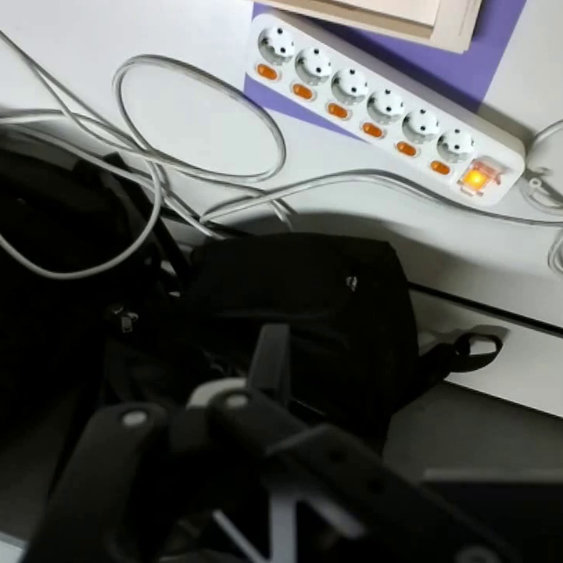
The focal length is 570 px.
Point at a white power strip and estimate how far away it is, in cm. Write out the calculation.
Position in the image: (306, 63)
Endpoints: (250, 33), (513, 183)
Apparent size = sqrt((513 - 250)^2 + (183 - 33)^2) = 303 px
Real size ≈ 31.2 cm
Distance = focal length * real size / apparent size = 570 * 31.2 / 303 = 58.7 cm
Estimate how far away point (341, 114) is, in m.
0.613
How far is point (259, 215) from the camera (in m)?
0.775
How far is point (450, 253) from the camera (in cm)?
73.7
